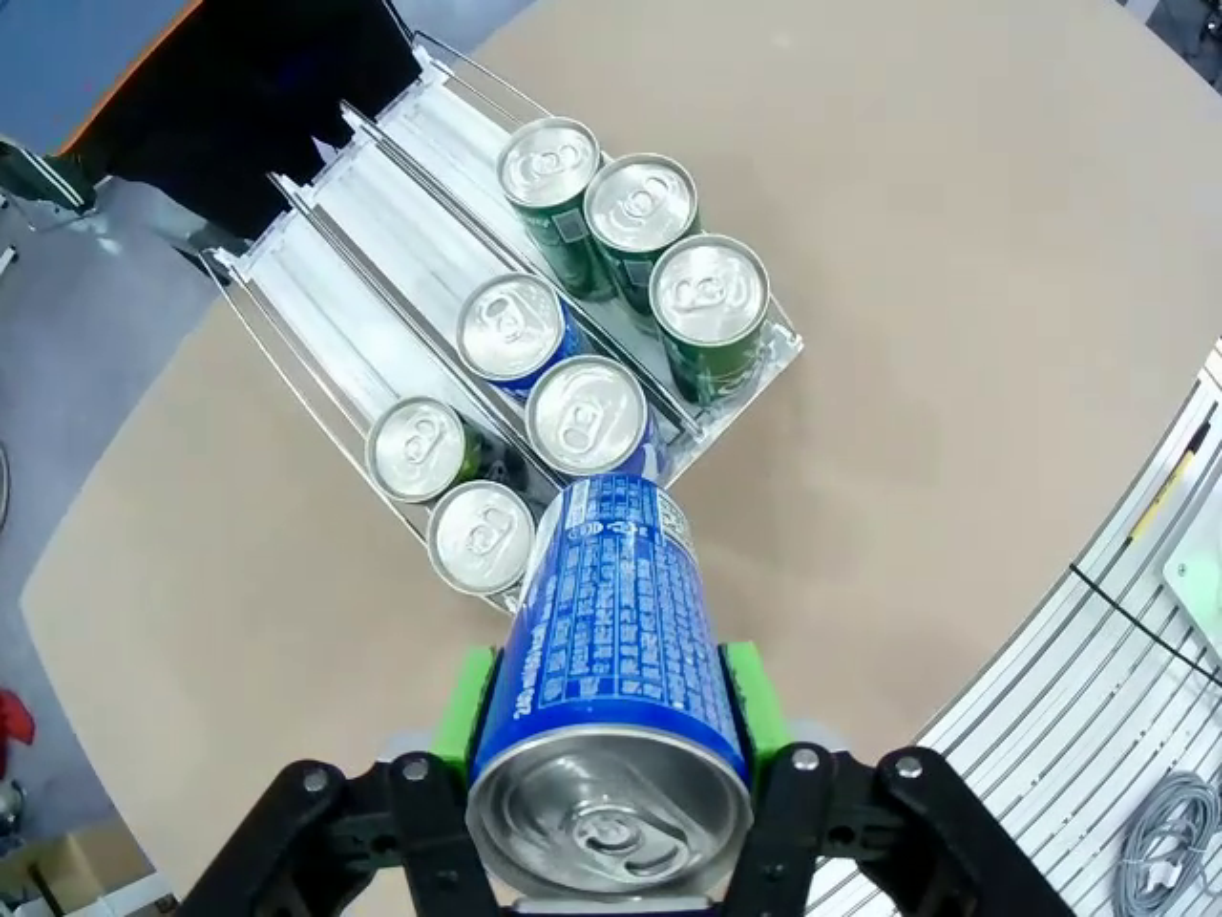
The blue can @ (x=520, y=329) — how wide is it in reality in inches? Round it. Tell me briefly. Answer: The blue can @ (x=520, y=329) is roughly 2 in across.
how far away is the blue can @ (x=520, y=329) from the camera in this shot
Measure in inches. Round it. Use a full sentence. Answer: The photo places the blue can @ (x=520, y=329) at a depth of 12 in.
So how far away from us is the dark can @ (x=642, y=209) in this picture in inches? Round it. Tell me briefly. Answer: The dark can @ (x=642, y=209) is at a depth of 12 in.
